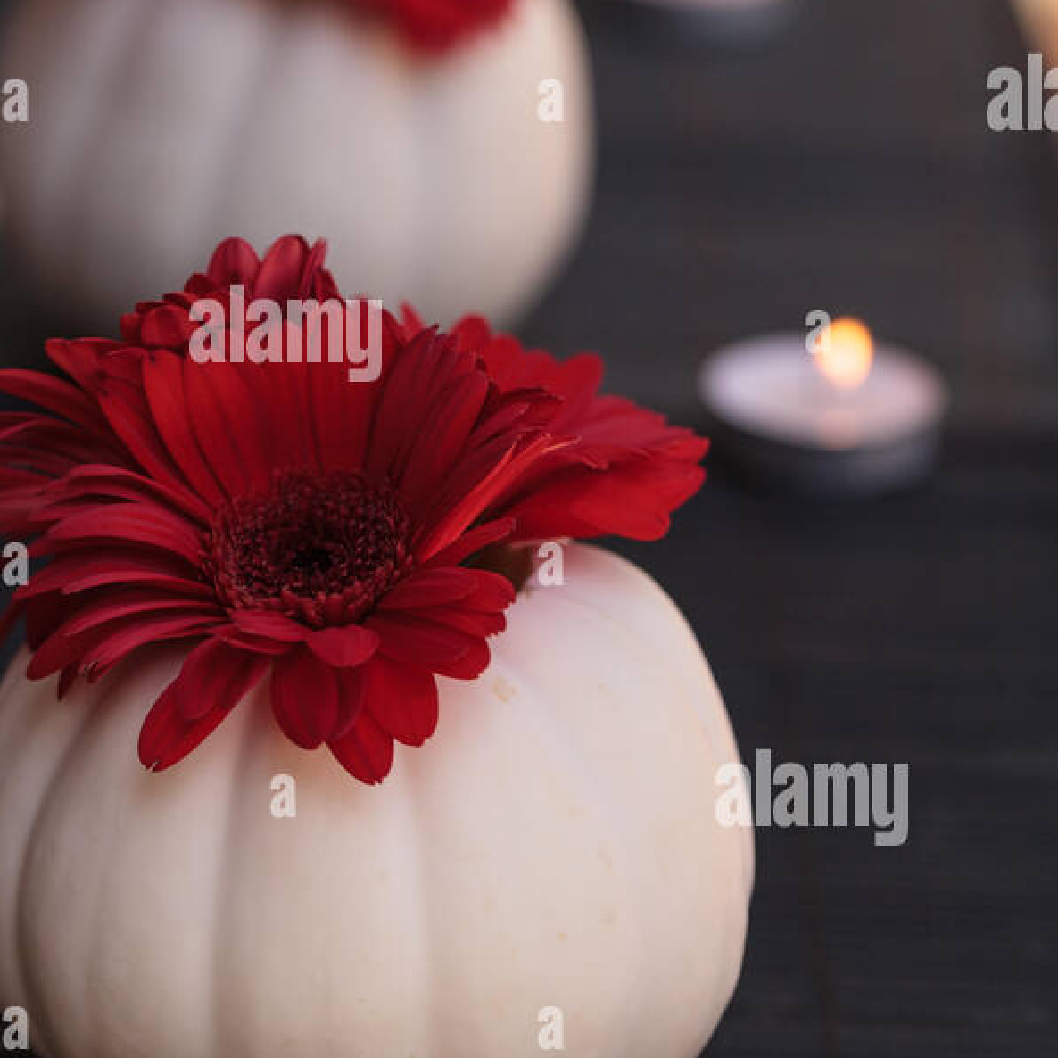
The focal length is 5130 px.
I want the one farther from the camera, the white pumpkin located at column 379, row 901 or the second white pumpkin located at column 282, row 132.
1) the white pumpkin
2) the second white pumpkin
2
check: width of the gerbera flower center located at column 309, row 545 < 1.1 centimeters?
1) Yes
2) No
2
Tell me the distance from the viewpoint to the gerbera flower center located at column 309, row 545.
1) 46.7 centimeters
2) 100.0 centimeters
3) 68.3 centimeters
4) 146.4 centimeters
3
